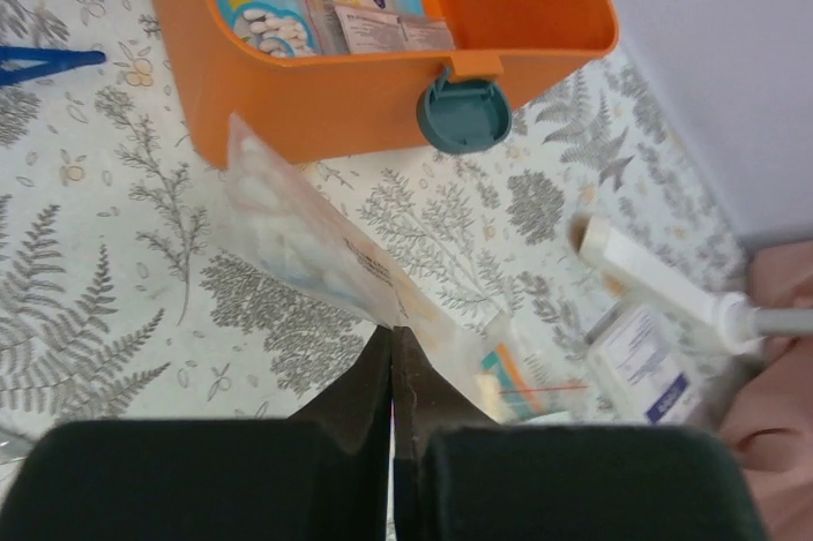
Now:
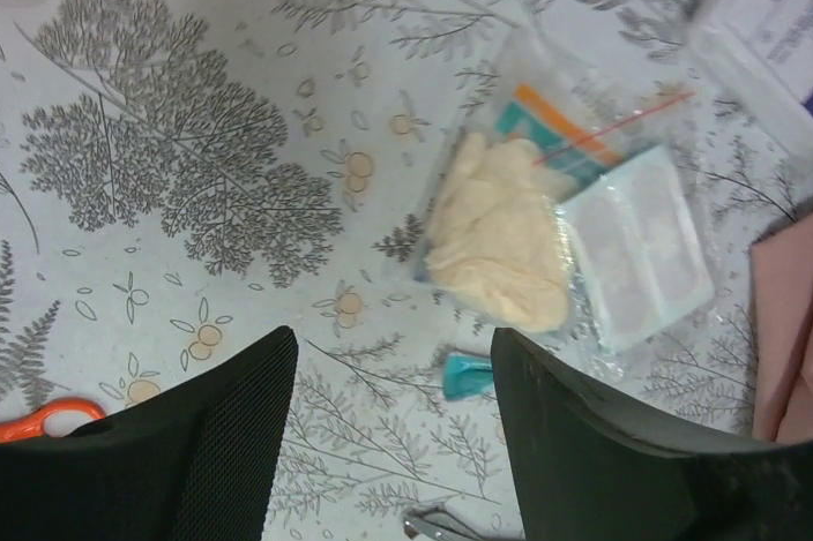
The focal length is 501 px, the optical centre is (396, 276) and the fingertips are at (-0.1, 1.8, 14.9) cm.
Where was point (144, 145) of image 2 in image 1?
[280, 289]
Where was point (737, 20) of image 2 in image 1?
[614, 353]
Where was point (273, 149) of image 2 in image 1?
[352, 323]
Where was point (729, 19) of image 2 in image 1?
[610, 351]
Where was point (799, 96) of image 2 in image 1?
[642, 409]
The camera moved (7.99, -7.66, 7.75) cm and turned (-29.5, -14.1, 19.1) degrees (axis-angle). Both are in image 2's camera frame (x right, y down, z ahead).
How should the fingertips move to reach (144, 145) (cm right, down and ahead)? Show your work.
Match in image 1: (280, 289)
Lens distortion: small
Corrected for the turn = (280, 289) rotated by (29.5, 14.1, -19.1) degrees = (365, 39)
Parallax in x = 365 - 144 = 221 px
Pixels from centre = 365 - 396 = -31 px
Depth = (focal length × move right - pixels from centre × move ahead) / parallax = (501 × 7.99 - (-31) × 7.75) / 221 = (4002.99 - (-240.25)) / 221 = 4243.24 / 221 = 19.2 cm
Right of the camera = (x - centre x) × depth / focal length = (144 - 396) × 19.2 / 501 = -9.7 cm
Down from the camera = (y - centre y) × depth / focal length = (145 - 276) × 19.2 / 501 = -5.0 cm
Offset = (right, down, depth) - fingertips = (-9.7, -5.0, 19.2) - (-0.1, 1.8, 14.9) = (-9.6, -6.8, 4.3) cm
Between the fingers? no
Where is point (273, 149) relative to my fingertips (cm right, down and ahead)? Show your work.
Match in image 1: (352, 323)
Lens distortion: small
Corrected for the turn = (352, 323) rotated by (29.5, 14.1, -19.1) degrees = (451, 46)
Parallax in x = 451 - 273 = 178 px
Pixels from centre = 451 - 396 = 55 px
Depth = (focal length × move right - pixels from centre × move ahead) / parallax = (501 × 7.99 - 55 × 7.75) / 178 = (4002.99 - 426.25) / 178 = 3576.74 / 178 = 20.1 cm
Right of the camera = (x - centre x) × depth / focal length = (273 - 396) × 20.1 / 501 = -4.9 cm
Down from the camera = (y - centre y) × depth / focal length = (149 - 276) × 20.1 / 501 = -5.1 cm
Offset = (right, down, depth) - fingertips = (-4.9, -5.1, 20.1) - (-0.1, 1.8, 14.9) = (-4.8, -6.9, 5.2) cm
Between the fingers? no
